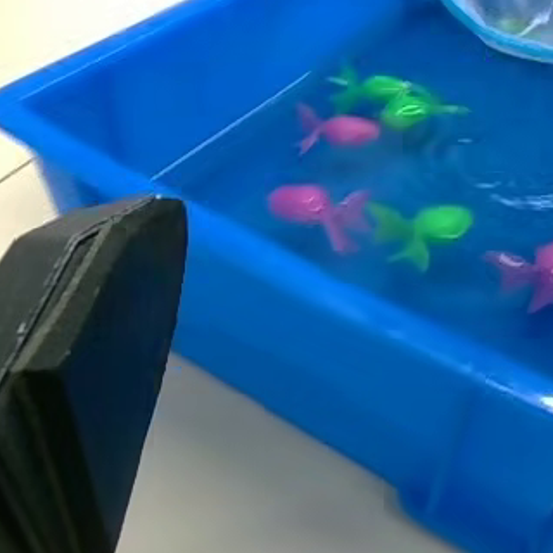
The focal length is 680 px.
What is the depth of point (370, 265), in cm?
23.1
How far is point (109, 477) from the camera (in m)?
0.069
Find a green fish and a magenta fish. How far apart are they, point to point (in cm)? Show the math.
Green fish: pixel (438, 225), depth ~ 24.2 cm
Magenta fish: pixel (346, 130), depth ~ 27.8 cm
Offset across the image ~ 5.3 cm
Depth offset = 27.8 - 24.2 = 3.6 cm
Straight-line distance = sqrt(offset across the image**2 + depth offset**2) = sqrt(5.3**2 + 3.6**2) = 6.4 cm
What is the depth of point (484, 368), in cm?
13.2
